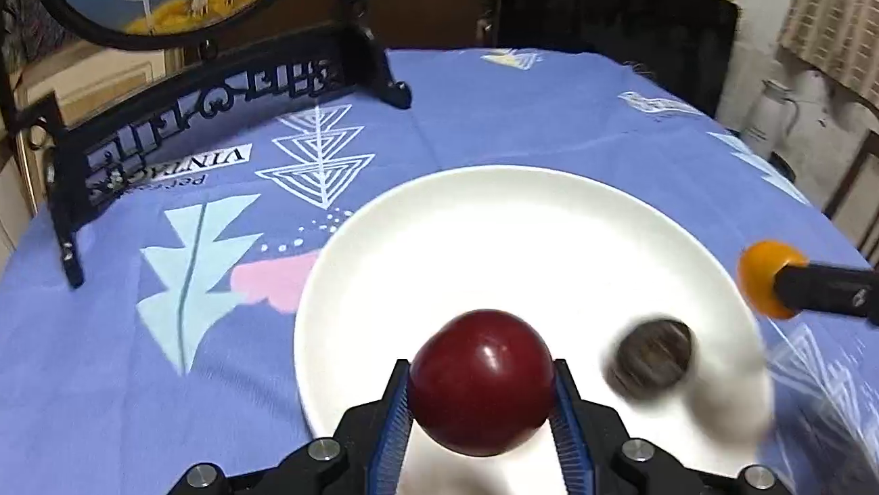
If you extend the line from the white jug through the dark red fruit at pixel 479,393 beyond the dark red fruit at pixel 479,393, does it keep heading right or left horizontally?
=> Left.
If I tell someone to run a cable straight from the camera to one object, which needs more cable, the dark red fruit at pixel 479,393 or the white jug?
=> The white jug.
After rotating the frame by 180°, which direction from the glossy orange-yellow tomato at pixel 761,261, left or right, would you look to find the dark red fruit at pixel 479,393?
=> Right.
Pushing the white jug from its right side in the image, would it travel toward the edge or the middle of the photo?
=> The middle.
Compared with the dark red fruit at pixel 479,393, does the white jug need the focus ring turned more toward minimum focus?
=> No.
